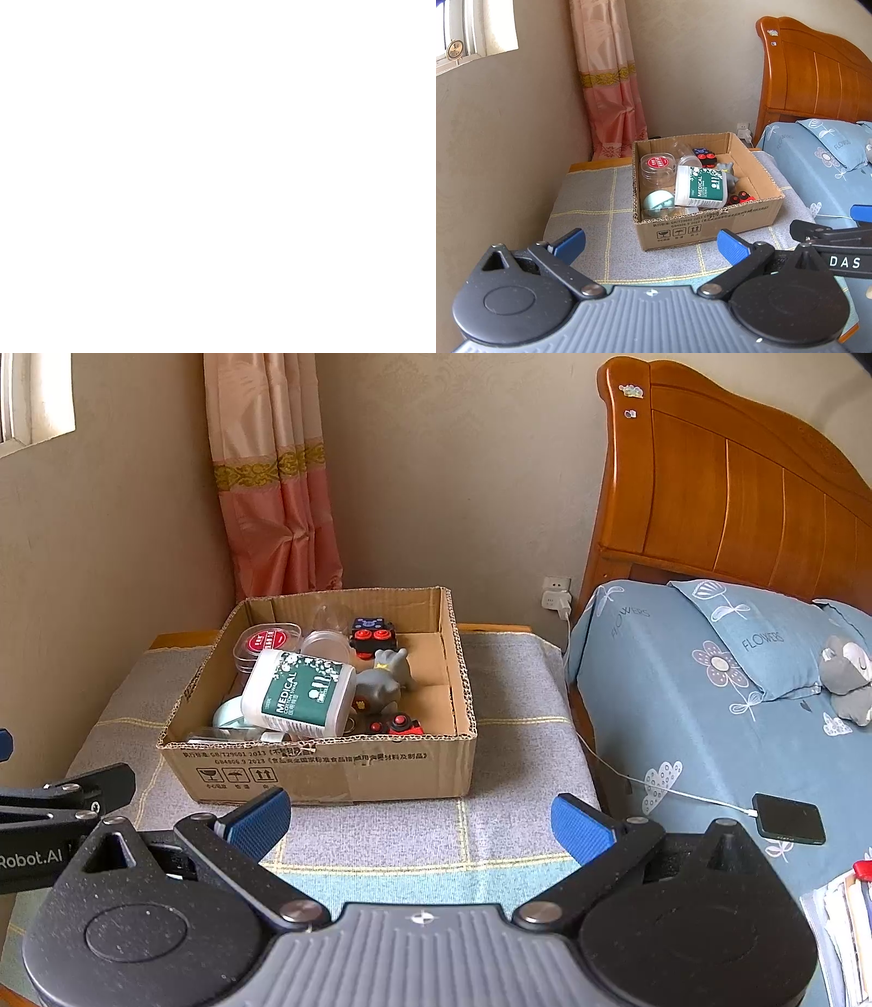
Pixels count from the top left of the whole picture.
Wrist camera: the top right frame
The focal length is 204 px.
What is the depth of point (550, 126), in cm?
52.4
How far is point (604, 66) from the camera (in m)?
0.639
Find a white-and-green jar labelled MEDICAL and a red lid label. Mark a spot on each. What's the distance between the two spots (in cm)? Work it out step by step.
White-and-green jar labelled MEDICAL: at (701, 187), depth ~ 31.4 cm
Red lid label: at (657, 165), depth ~ 41.5 cm
Difference across the image ~ 7.9 cm
Depth difference = 41.5 - 31.4 = 10.1 cm
Distance = sqrt(difference across the image**2 + depth difference**2) = sqrt(7.9**2 + 10.1**2) = 12.8 cm
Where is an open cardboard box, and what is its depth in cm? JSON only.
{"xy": [705, 225], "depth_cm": 29.7}
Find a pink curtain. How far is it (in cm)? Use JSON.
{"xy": [610, 90], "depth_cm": 70.8}
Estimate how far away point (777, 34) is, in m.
0.694
